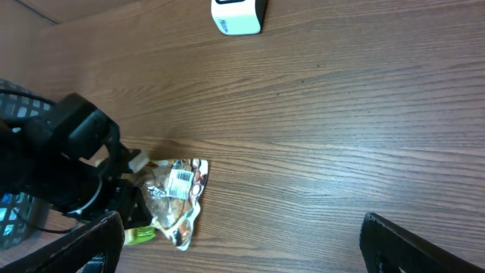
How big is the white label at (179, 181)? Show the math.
Actual span ≈ 5.0 cm
Edges: (176, 197), (182, 170)
Apparent span = √((182 - 176)² + (197 - 170)²) = 28 px
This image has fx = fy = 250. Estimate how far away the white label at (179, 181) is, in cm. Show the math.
Depth = focal length × actual span / apparent span = 250 × 5.0 / 28 = 44.6 cm
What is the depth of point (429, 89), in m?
0.331
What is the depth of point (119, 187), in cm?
35.9
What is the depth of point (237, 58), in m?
0.475
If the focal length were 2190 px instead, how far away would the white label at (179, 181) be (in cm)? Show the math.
Depth = focal length × actual span / apparent span = 2190 × 5.0 / 28 = 391.1 cm
